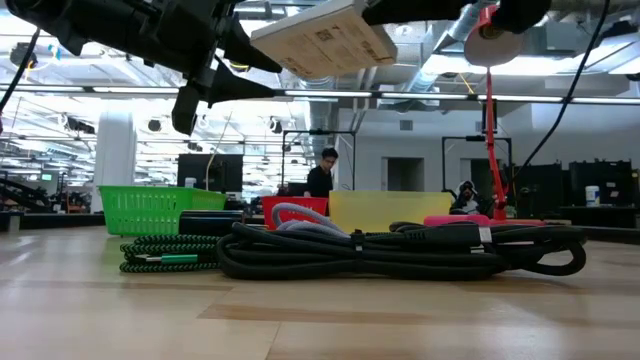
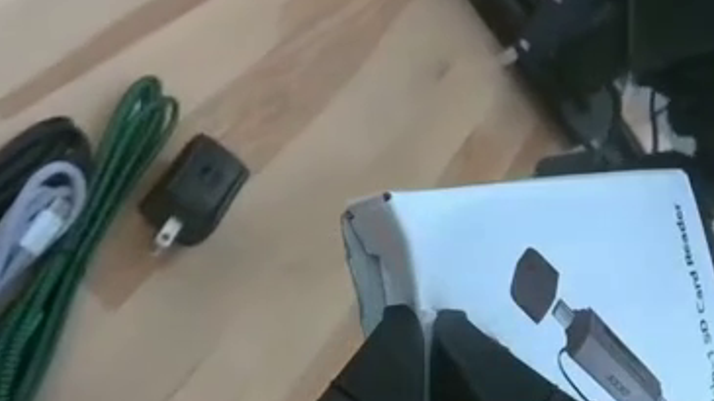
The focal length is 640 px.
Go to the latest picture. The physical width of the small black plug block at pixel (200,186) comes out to 3 cm.
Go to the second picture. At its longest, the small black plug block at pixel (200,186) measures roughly 5 cm.
